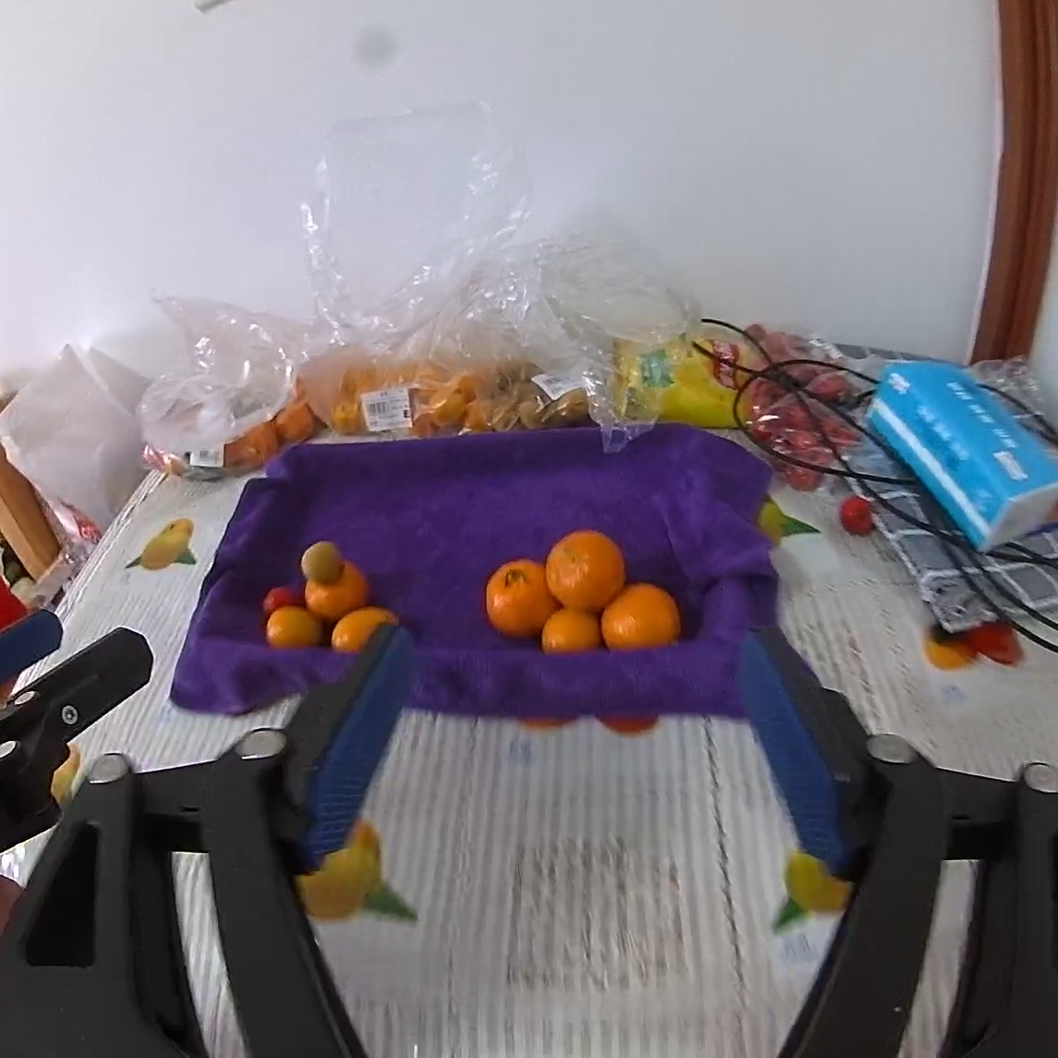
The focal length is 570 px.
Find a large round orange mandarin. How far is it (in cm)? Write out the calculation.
Pixel: (583, 567)
Edge pixels: (557, 542), (613, 598)
Size in pixels = sqrt((613 - 557)^2 + (598 - 542)^2) = 79 px
Real size ≈ 4.2 cm
Depth = focal length * real size / size in pixels = 570 * 4.2 / 79 = 30.3 cm
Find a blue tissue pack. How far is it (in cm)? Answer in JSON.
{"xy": [989, 471], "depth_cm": 31.0}
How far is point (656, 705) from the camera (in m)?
0.280
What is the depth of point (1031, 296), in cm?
45.2
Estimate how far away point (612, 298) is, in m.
0.364
